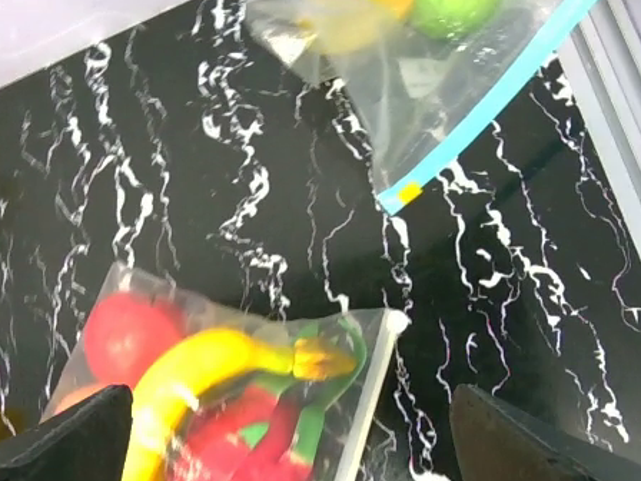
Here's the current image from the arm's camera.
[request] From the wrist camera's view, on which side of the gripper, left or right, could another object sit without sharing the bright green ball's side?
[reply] left
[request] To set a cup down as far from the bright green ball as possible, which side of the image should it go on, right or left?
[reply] left
